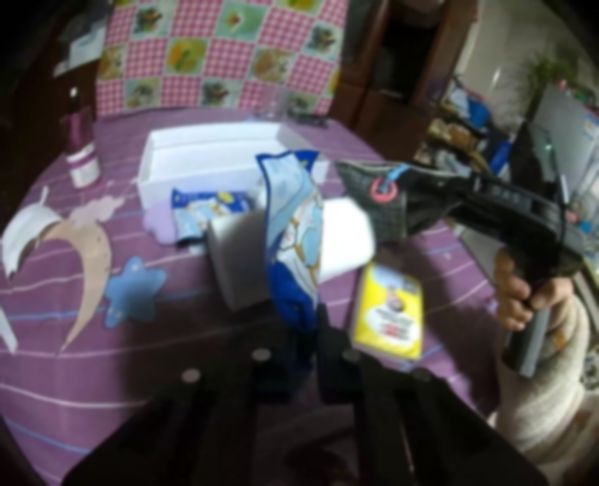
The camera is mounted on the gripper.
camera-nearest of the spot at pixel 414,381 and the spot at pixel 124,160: spot at pixel 414,381
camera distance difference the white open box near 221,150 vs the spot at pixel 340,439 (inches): 9.6
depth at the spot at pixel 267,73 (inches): 19.8
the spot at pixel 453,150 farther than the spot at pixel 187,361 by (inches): 38.0
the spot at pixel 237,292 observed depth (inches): 6.5
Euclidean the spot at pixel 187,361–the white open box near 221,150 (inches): 14.1
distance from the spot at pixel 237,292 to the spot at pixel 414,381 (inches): 5.3
